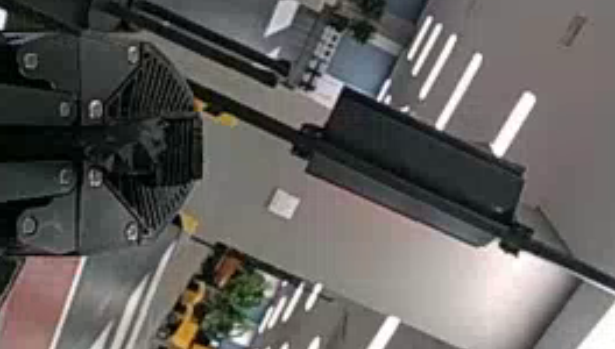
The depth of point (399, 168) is 1.7 meters.
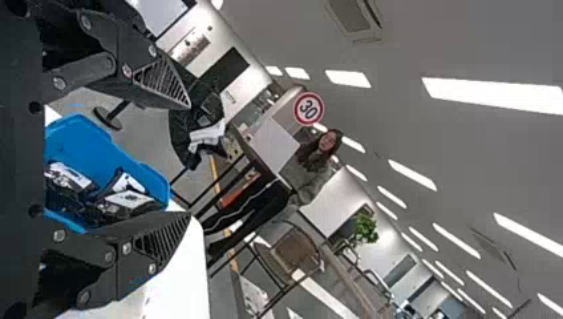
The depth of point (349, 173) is 9.0 meters.
